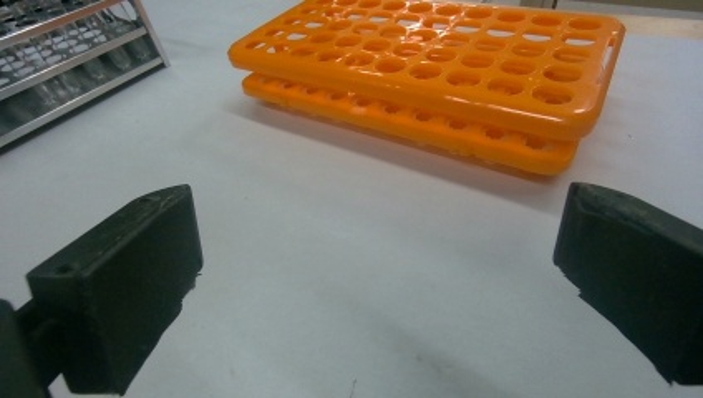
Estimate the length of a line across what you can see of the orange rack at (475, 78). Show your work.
Physical size ≈ 23.8 cm
Opposite edges: (230, 58), (604, 98)
Size in pixels = √((604 − 230)² + (98 − 58)²) = 376 px
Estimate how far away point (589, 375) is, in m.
0.13
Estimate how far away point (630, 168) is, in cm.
20.5
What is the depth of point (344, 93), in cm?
24.5
